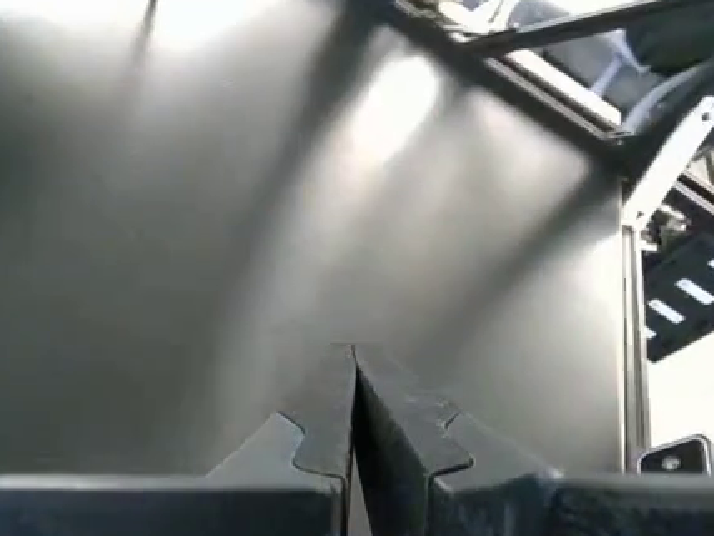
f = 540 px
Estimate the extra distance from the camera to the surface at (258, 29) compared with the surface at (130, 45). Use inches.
3.8 inches
